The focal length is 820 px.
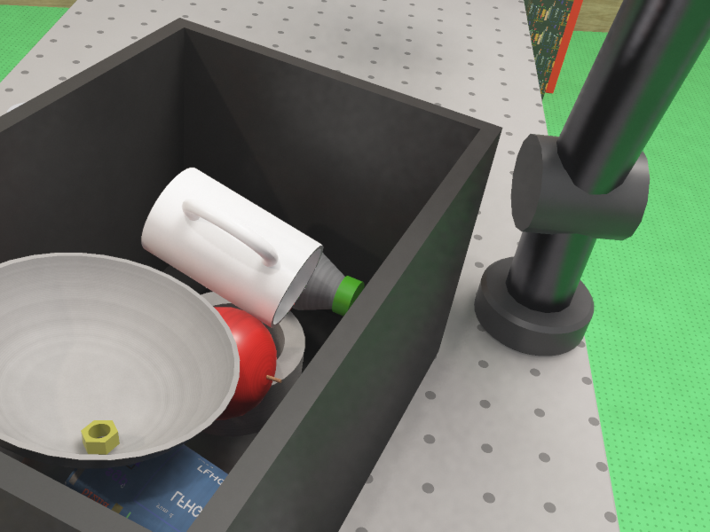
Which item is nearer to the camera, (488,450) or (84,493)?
(84,493)

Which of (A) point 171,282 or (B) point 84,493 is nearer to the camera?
(B) point 84,493

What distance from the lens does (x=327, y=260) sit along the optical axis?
633 mm

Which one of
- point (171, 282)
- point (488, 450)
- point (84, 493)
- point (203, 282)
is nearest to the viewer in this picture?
point (84, 493)

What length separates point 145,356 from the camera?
47.5cm

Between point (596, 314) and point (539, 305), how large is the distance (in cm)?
138.9

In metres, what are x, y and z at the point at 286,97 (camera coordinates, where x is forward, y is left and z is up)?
(0.606, 0.051, 0.124)

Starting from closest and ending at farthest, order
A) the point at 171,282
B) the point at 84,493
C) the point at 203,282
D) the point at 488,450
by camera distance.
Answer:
the point at 84,493, the point at 171,282, the point at 203,282, the point at 488,450

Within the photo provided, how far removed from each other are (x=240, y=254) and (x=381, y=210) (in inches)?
5.66

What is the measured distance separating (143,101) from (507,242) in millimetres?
399

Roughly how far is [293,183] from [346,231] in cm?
5.7

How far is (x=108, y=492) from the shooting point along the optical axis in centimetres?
41.3

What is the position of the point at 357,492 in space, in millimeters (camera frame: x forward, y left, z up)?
(566, -2, -156)

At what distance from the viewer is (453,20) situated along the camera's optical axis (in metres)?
1.25

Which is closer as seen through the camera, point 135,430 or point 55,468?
point 135,430

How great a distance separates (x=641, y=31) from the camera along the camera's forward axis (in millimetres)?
509

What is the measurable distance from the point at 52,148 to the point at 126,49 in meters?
0.10

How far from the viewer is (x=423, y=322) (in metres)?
0.56

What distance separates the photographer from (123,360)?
470 mm

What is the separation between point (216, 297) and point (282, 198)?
96mm

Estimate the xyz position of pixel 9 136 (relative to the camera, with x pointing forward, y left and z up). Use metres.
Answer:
(0.482, 0.203, 0.076)

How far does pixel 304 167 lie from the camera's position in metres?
0.63

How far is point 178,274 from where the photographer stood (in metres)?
0.72
